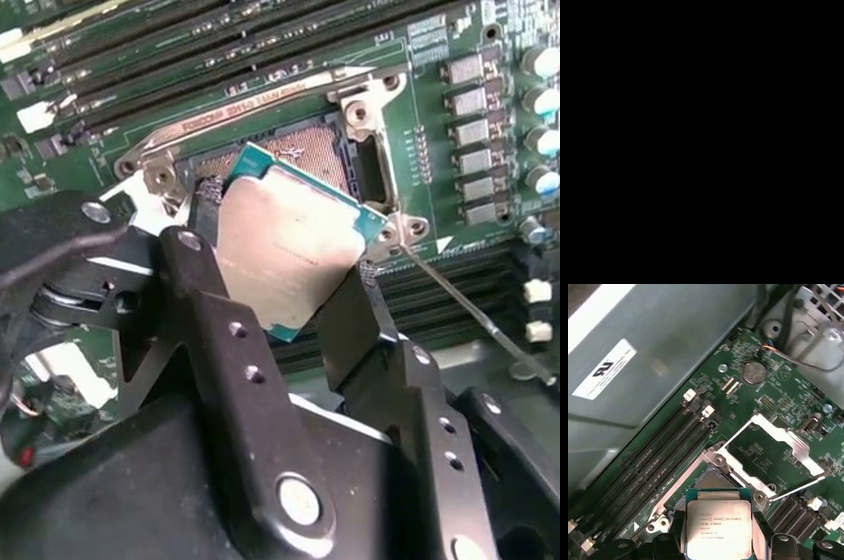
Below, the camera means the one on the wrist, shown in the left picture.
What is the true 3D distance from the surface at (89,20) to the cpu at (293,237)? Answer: about 9 cm
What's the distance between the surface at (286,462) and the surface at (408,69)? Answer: about 14 cm
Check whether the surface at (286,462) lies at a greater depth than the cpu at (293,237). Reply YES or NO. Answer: NO
